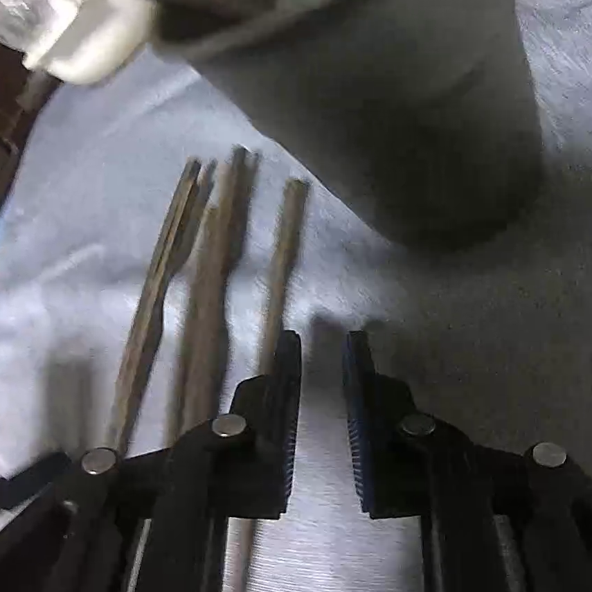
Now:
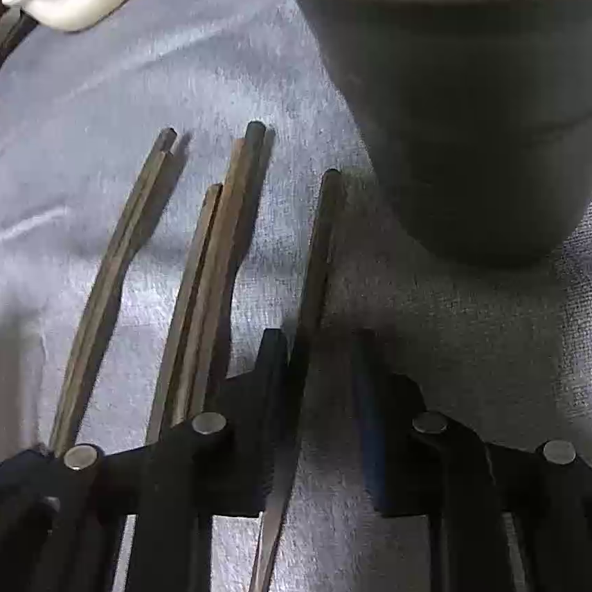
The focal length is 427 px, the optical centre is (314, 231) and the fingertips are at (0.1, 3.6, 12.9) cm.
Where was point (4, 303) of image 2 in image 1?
[56, 335]
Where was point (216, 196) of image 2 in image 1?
[211, 216]
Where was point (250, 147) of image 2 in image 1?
[235, 169]
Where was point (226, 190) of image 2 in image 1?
[218, 209]
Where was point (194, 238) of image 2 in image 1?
[198, 257]
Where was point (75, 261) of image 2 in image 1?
[107, 291]
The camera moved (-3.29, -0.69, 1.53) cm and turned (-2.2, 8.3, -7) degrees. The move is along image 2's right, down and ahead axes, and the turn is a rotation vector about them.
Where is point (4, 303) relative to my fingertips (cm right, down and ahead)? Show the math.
Match in image 1: (56, 335)
Lens distortion: too large to triangulate
Depth by eye ≈ 21.0 cm
Right of the camera ≈ -19.2 cm
Down from the camera ≈ 4.5 cm
From the fingertips = (right, down, depth) - fingertips = (-19.2, 4.5, 21.0) - (0.1, 3.6, 12.9) = (-19.3, 0.9, 8.1) cm
Between the fingers? no
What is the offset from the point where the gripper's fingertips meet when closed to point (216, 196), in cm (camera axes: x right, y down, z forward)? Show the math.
Match in image 1: (211, 216)
Lens distortion: small
With the camera's turn undone = (211, 216) rotated by (2.2, -8.3, 7) degrees = (146, 181)
Disparity in x = 146 - 216 = -70 px
Pixels from centre = 146 - 314 = -168 px
Depth = (focal length · move right - pixels from centre · move ahead) / disparity = (427 · (-3.29) - (-168) · 1.53) / (-70) = (-1404.83 - (-257.04)) / (-70) = -1147.79 / (-70) = 16.4 cm
Right of the camera = (x - centre x) · depth / focal length = (216 - 314) · 16.4 / 427 = -3.8 cm
Down from the camera = (y - centre y) · depth / focal length = (196 - 231) · 16.4 / 427 = -1.3 cm
From the fingertips = (right, down, depth) - fingertips = (-3.8, -1.3, 16.4) - (0.1, 3.6, 12.9) = (-3.9, -4.9, 3.5) cm
Between the fingers? no
